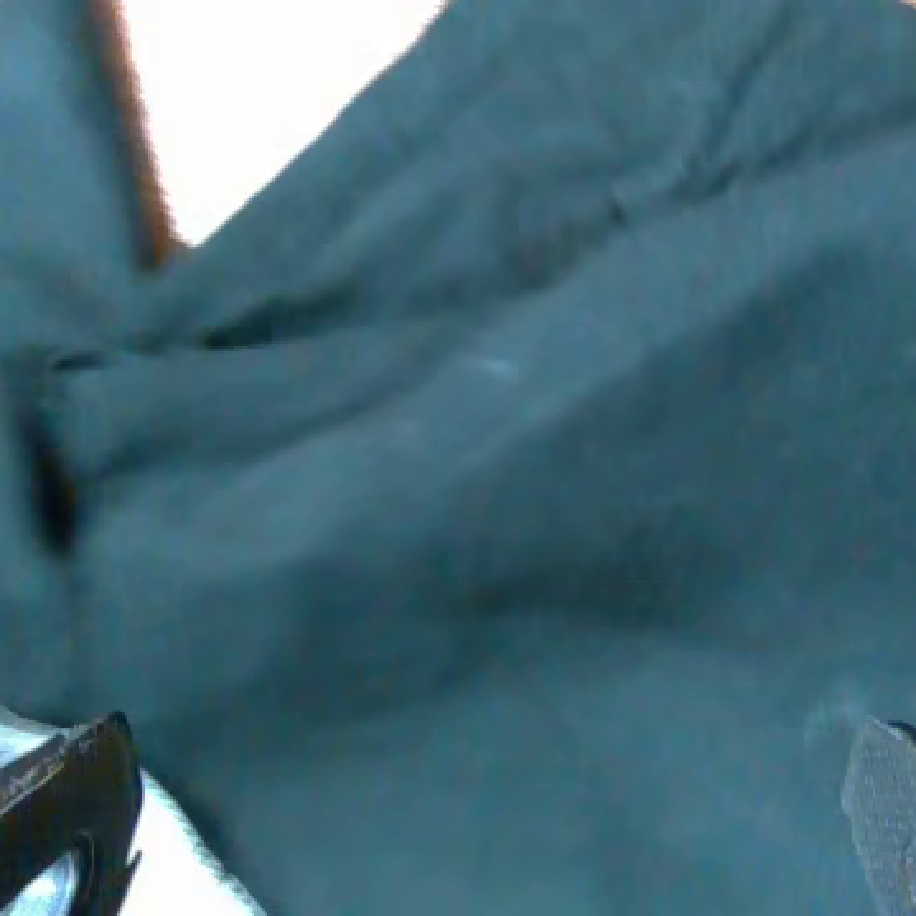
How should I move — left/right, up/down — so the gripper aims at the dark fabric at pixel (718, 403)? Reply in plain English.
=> Jog 4.5 centimetres to the right and 0.7 centimetres up.
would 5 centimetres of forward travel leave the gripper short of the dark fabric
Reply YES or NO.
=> YES.
